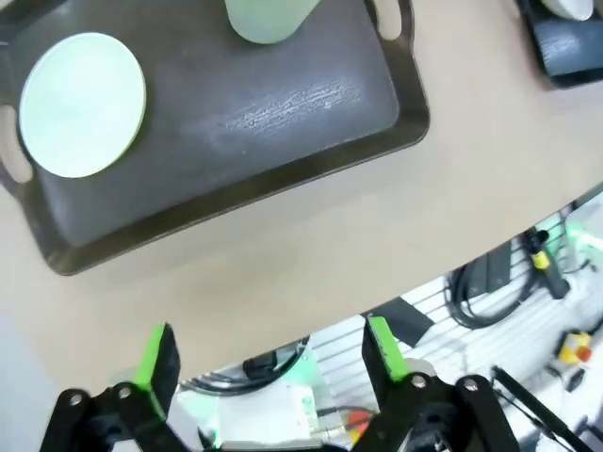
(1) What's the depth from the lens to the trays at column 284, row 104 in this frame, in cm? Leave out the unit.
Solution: 29.0
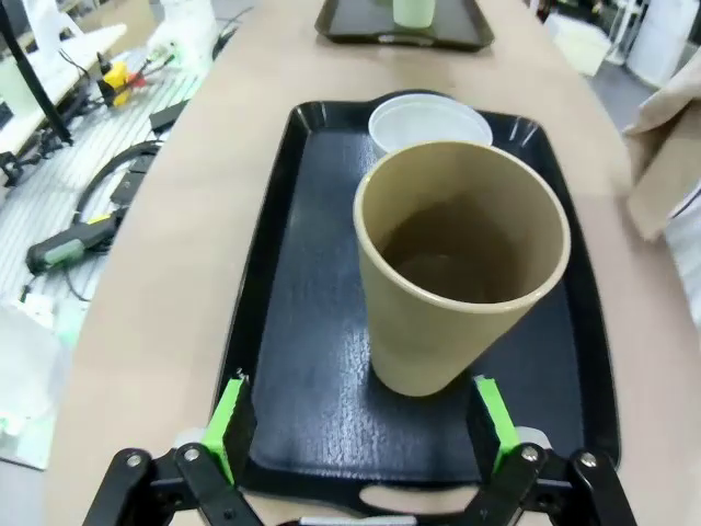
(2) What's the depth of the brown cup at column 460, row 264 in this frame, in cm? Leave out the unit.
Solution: 23.2
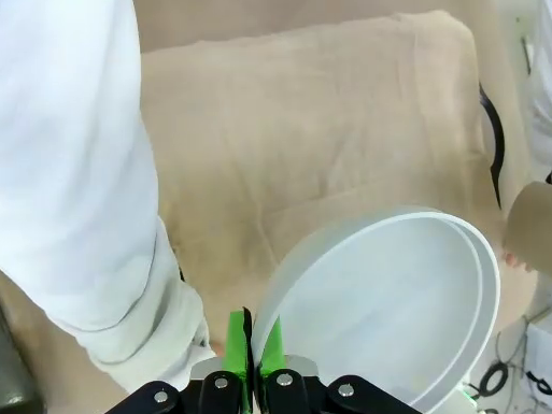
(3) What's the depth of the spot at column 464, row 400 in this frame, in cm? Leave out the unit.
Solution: 57.0
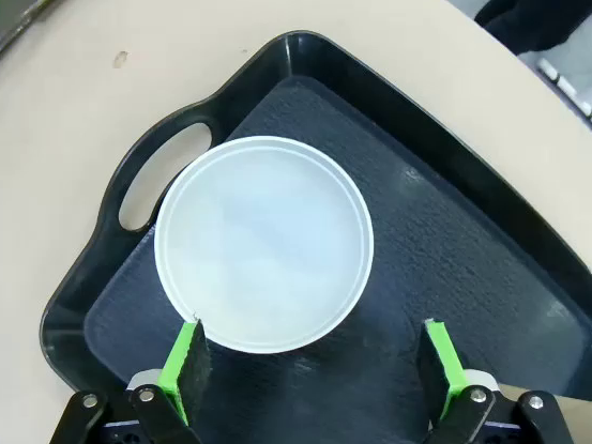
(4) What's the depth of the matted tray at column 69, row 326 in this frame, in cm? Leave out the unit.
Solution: 21.6
